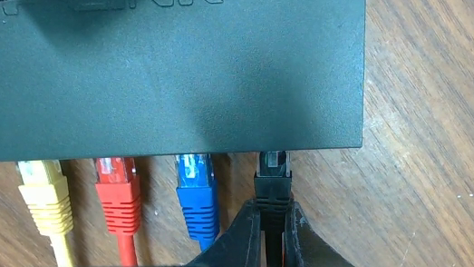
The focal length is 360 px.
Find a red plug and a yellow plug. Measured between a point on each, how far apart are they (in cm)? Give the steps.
Red plug: pixel (118, 181), depth ≈ 12.6 cm
Yellow plug: pixel (43, 189), depth ≈ 12.8 cm
Difference across the image ≈ 2.8 cm
Depth difference = 12.8 - 12.6 = 0.2 cm
Total distance = sqrt(difference across the image^2 + depth difference^2) = sqrt(2.8^2 + 0.2^2) = 2.8 cm
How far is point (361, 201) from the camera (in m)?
0.153
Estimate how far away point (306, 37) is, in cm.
10.1
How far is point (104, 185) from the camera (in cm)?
12.6
